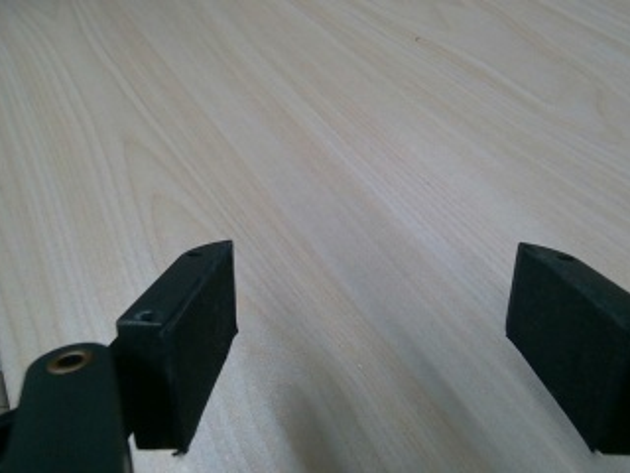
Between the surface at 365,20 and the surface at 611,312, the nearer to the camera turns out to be the surface at 611,312.
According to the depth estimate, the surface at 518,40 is eight inches from the camera.
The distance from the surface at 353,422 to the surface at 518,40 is eight inches.
